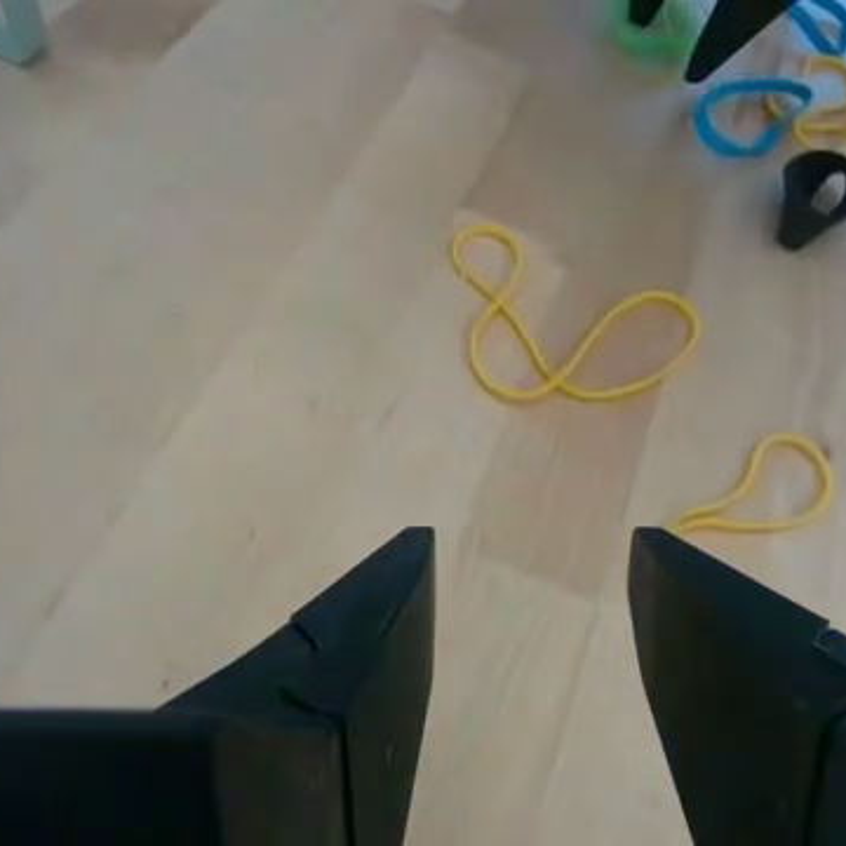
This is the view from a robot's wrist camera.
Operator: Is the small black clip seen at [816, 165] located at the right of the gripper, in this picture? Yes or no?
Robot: yes
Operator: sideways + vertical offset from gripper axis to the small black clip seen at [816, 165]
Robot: 14.3 cm to the right, 5.2 cm up
